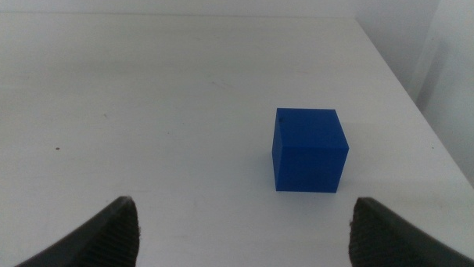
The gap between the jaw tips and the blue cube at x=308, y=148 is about 6.4 inches.
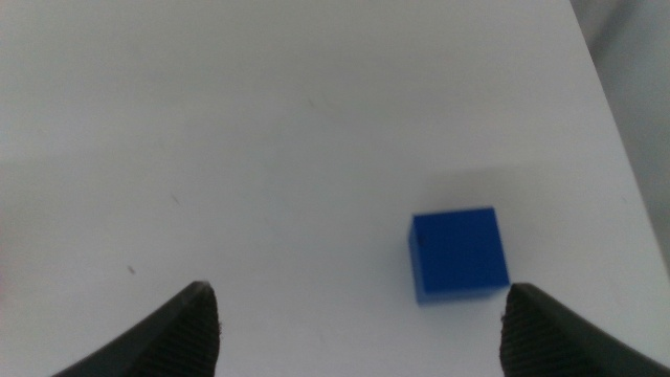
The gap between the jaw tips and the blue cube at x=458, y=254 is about 7.1 inches.
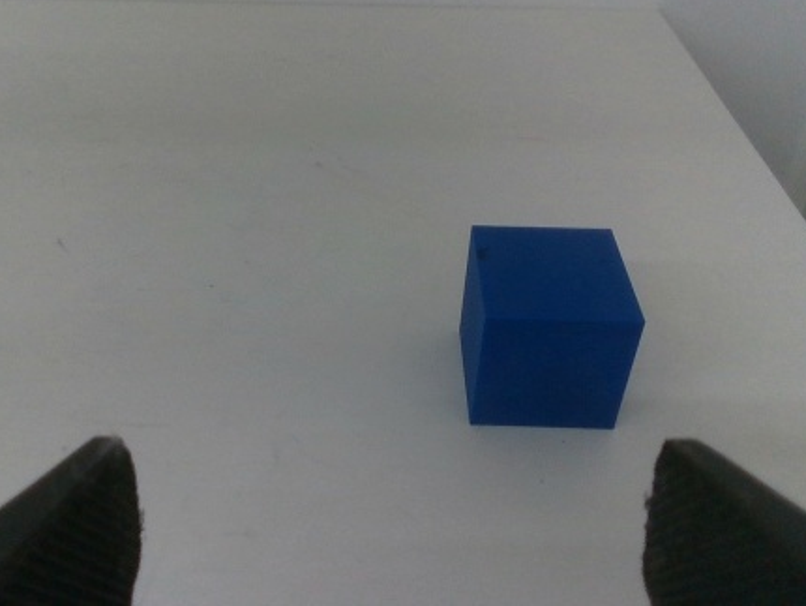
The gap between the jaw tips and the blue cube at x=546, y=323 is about 6.4 inches.
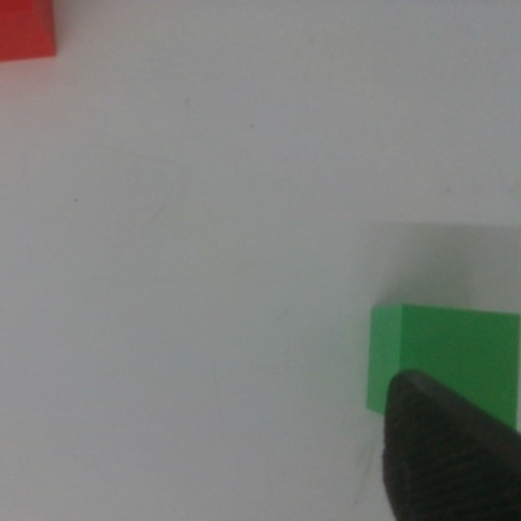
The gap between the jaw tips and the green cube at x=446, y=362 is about 7.7 inches.
